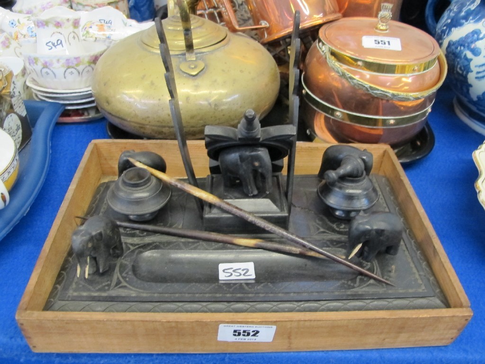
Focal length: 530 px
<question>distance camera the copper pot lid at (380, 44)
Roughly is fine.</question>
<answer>approximately 62 cm</answer>
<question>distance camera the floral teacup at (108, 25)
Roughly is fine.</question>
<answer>approximately 79 cm</answer>
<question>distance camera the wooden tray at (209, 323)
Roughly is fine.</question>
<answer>approximately 48 cm</answer>
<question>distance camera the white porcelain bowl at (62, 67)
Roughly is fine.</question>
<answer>approximately 71 cm</answer>
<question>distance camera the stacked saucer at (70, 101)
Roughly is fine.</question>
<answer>approximately 75 cm</answer>
